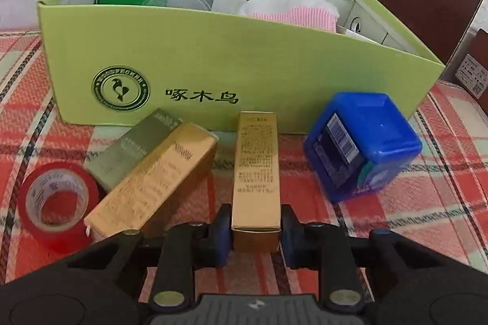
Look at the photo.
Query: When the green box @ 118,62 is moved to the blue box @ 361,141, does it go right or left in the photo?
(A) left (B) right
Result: B
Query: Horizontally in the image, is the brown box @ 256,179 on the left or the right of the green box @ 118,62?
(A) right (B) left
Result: A
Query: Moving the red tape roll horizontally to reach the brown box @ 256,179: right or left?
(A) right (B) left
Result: A
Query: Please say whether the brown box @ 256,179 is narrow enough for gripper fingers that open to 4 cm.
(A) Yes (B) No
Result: A
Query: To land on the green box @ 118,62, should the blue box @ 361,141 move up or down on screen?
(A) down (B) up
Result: B
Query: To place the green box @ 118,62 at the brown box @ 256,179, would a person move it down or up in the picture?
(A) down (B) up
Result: A
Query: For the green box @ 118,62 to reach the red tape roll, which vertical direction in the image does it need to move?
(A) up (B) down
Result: B
